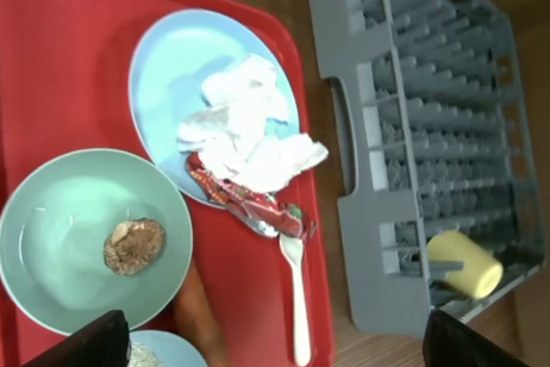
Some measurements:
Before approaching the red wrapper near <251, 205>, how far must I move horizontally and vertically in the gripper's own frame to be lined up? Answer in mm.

26 mm to the left / 94 mm down

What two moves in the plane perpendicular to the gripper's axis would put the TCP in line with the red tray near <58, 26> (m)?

0.165 m to the left / 0.058 m up

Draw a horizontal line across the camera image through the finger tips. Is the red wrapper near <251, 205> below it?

no

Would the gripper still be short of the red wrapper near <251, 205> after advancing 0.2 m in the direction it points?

yes

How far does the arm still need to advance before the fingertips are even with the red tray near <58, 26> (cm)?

approx. 24.0 cm

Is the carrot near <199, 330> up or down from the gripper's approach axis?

down

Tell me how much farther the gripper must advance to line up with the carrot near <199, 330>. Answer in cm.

approx. 14.8 cm

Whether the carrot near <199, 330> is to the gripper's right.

no

